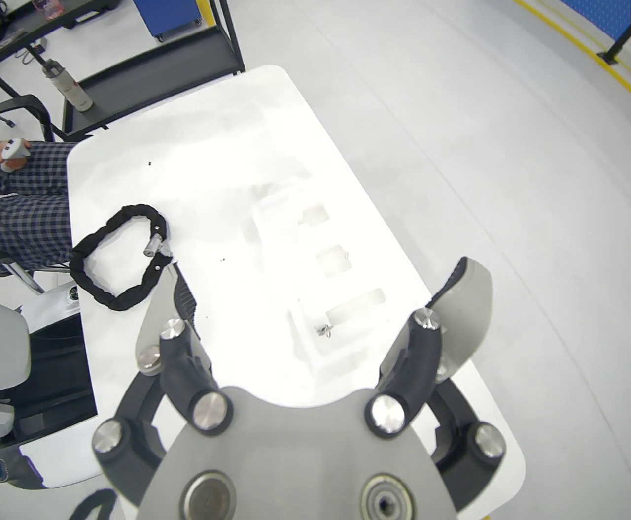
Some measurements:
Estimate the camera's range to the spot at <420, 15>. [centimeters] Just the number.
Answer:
165.0
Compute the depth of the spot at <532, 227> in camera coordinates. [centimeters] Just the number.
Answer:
106.2
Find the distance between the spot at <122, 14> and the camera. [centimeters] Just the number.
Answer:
192.6
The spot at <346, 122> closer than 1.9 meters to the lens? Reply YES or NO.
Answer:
YES
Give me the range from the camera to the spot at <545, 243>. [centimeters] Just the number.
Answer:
103.1
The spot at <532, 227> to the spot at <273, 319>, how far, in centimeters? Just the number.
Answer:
133.7
